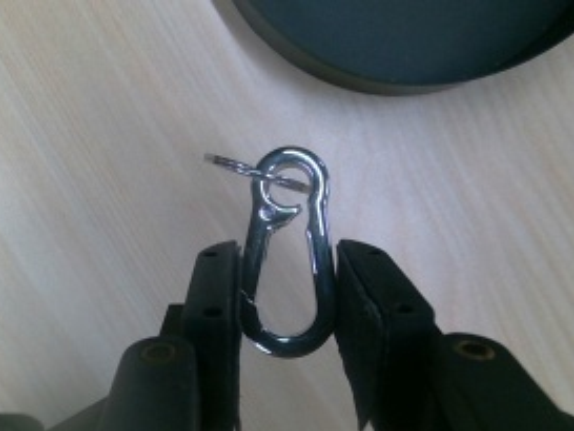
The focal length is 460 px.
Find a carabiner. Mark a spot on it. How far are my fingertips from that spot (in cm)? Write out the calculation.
Where the fingertips would meet: at (283, 278), depth ≈ 11.2 cm
Carabiner: at (272, 215), depth ≈ 9.9 cm
Ahead = object depth - fingertip depth = 9.9 - 11.2 = -1.3 cm
Right of the fingertips ≈ -0.3 cm
Down from the fingertips ≈ -1.4 cm
Straight-line distance = √(ahead² + right² + down²) = √((-1.3)² + (-0.3)² + (-1.4)²) = 1.9 cm
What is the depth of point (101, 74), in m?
0.179
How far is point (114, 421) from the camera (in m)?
0.057
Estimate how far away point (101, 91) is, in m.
0.180
